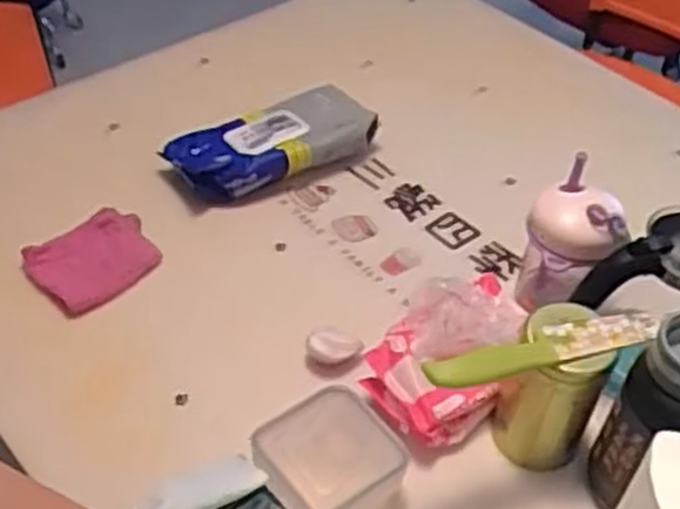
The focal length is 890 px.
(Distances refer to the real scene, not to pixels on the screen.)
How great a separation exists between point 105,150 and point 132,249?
178 millimetres

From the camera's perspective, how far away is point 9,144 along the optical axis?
102.4 cm

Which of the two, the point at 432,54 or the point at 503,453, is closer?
the point at 503,453

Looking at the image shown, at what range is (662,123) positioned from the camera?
121.4 cm

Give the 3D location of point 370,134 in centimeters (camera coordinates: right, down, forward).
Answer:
(3.7, -14.7, 108.5)

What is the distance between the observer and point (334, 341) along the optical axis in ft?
2.862

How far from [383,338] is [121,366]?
259 millimetres

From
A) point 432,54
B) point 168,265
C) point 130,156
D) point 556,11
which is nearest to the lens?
point 168,265

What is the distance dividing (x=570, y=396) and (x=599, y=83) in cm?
63.1

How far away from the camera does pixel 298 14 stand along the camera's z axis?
130.2 centimetres

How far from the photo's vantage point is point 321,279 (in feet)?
3.229

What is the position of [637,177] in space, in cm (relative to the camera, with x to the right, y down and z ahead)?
(41.5, -10.8, 124.6)

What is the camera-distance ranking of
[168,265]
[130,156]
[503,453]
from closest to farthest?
[503,453], [168,265], [130,156]

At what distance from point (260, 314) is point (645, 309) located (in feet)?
1.267

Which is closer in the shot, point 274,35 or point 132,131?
point 132,131

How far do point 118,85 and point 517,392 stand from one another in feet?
2.077

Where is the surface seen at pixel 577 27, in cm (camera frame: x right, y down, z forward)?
(49.7, -47.6, 186.5)

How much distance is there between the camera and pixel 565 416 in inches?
30.61

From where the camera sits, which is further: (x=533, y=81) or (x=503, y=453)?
(x=533, y=81)

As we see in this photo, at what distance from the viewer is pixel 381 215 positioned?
1057 mm

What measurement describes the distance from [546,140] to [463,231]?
307mm

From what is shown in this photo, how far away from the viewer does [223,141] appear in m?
1.062

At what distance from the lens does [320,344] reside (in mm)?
872
